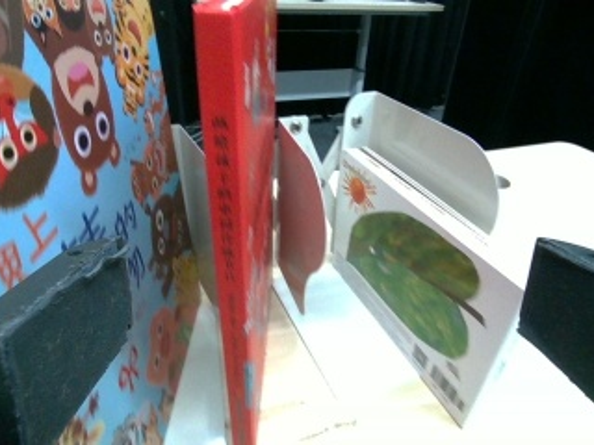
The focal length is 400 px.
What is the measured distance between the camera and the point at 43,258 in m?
0.118

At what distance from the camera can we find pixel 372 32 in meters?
2.374

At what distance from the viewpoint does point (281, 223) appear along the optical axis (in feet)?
1.031

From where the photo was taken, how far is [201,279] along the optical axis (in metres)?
0.324

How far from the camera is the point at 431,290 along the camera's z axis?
0.264 metres

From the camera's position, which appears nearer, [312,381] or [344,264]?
[312,381]

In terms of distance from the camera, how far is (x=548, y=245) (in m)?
0.083

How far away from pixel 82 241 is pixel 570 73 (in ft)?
5.779

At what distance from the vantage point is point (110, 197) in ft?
0.570

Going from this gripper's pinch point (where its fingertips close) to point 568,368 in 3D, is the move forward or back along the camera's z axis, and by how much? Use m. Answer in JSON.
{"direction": "back", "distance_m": 0.034}

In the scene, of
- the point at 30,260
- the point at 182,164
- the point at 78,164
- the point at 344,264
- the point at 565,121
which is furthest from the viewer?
the point at 565,121

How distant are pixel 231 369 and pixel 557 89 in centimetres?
174.3

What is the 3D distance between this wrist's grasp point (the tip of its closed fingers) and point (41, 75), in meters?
0.105

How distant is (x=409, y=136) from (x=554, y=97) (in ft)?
5.189

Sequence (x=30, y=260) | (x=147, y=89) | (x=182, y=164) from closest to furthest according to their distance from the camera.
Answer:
(x=30, y=260) → (x=147, y=89) → (x=182, y=164)

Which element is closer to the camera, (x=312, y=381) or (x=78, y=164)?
(x=78, y=164)

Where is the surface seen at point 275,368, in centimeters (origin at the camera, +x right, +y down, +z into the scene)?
(-1.6, 10.8, 29.7)

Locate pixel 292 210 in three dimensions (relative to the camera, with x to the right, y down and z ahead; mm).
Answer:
(-4, -9, 289)

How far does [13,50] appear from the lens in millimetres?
113

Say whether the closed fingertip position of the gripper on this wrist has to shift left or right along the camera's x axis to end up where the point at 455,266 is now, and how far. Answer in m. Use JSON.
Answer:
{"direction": "right", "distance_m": 0.086}

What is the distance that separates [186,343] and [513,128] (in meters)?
1.760

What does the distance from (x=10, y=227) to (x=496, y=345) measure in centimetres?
23.1

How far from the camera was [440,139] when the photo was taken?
0.243m

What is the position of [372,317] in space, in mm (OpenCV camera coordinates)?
(64, 82, 345)

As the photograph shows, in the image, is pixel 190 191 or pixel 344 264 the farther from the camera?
pixel 344 264

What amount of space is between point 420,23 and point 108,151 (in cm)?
268.6

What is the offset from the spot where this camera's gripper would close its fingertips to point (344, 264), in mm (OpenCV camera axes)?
(36, 31, 260)
